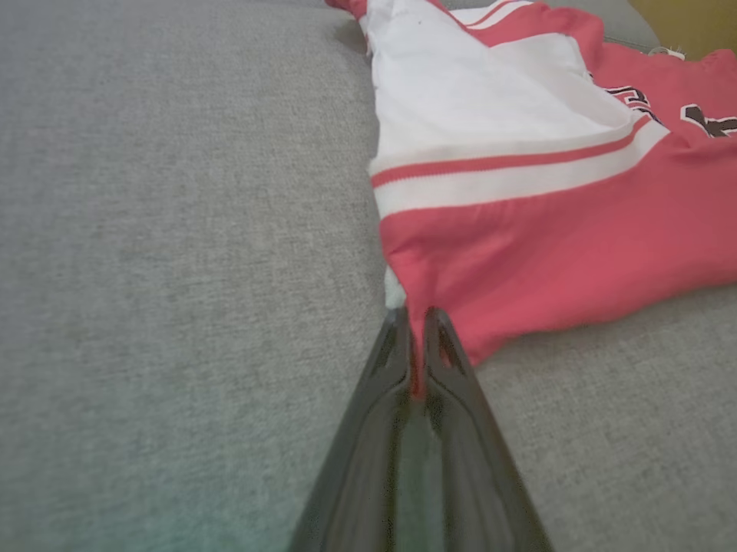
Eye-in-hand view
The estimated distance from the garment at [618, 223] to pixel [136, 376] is 16 cm.
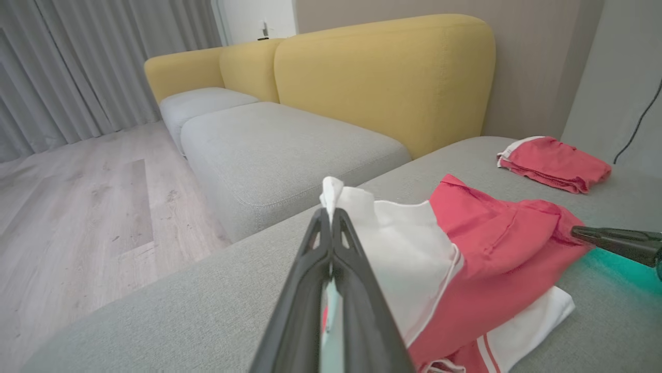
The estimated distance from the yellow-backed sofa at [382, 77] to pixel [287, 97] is 78 cm.
